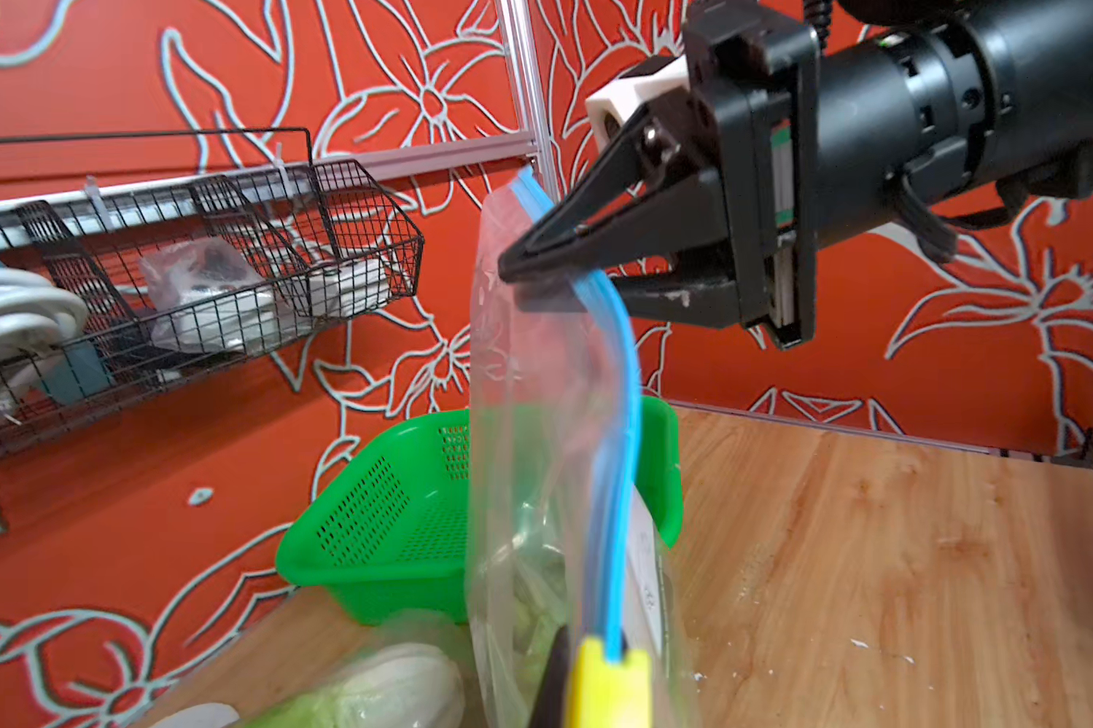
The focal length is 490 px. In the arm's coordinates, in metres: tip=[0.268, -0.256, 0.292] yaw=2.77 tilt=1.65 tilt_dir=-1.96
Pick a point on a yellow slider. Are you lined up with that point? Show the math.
Yellow slider: pixel (608, 713)
Going straight down, the gripper lands at: (596, 649)
Error right in the image ≈ 0.004 m
Error up in the image ≈ -0.022 m
Image right, in the arm's axes = (cos(yaw), sin(yaw)) = (cos(2.77), sin(2.77)) = (-0.932, 0.363)
Image up, in the arm's axes = (-sin(yaw), cos(yaw)) = (-0.363, -0.932)
Move = error right × image right + error up × image up = 0.004 × (-0.932, 0.363) + (-0.022) × (-0.363, -0.932) = (0.004, 0.022) m
New position = tip + move = (0.268, -0.256) + (0.004, 0.022) = (0.272, -0.234) m
Distance to move = √(0.004² + 0.022²) = 0.022 m
Lined up (within 0.02 m)? 0.022 ≥ 0.02, so no
